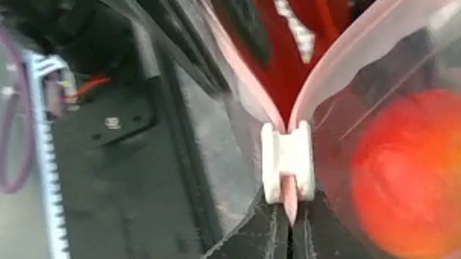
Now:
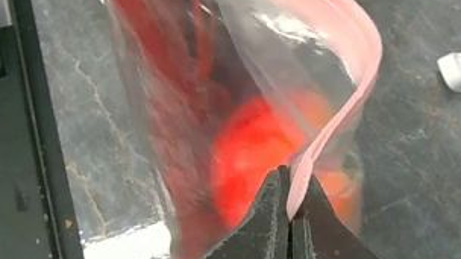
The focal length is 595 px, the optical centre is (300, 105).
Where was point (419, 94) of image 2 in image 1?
out of view
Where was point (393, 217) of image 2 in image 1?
out of view
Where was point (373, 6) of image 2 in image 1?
out of view
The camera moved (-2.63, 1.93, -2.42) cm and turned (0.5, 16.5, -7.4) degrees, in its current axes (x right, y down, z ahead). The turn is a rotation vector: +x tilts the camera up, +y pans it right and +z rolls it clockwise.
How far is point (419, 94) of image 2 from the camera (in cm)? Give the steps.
Same point in image 1: out of view, so can't triangulate
Estimated depth ≈ 51.2 cm
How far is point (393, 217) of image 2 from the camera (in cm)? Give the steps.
Same point in image 1: out of view, so can't triangulate
Estimated depth ≈ 46.2 cm
